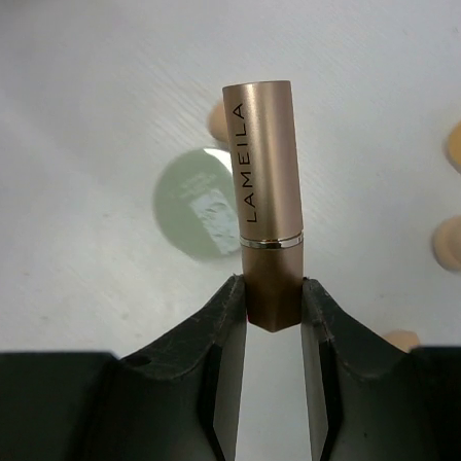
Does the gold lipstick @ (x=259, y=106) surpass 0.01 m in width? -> yes
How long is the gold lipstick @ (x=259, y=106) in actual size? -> 0.079 m
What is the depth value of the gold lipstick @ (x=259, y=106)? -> 0.117 m
